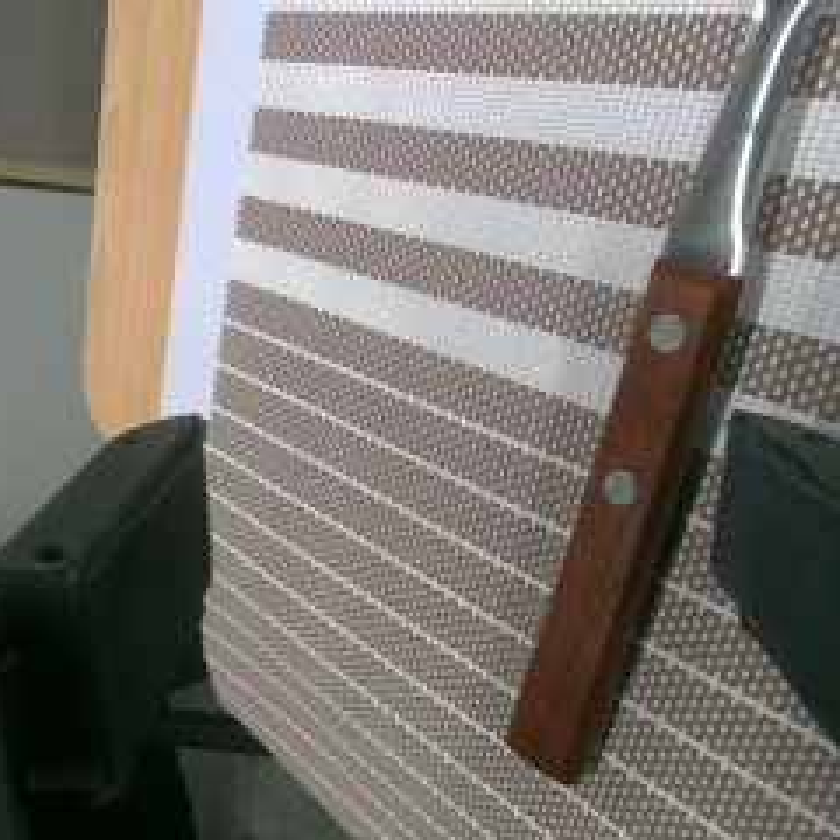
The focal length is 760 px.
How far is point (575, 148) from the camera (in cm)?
13.9
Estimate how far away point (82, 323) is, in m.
1.225
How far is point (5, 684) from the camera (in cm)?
6.6
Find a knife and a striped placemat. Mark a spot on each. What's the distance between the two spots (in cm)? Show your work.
Knife: at (687, 309), depth: about 11.7 cm
Striped placemat: at (481, 131), depth: about 15.2 cm
Difference across the image: about 4.9 cm
Depth difference = 15.2 - 11.7 = 3.5 cm
Straight-line distance = sqrt(difference across the image^2 + depth difference^2) = sqrt(4.9^2 + 3.5^2) = 6.0 cm
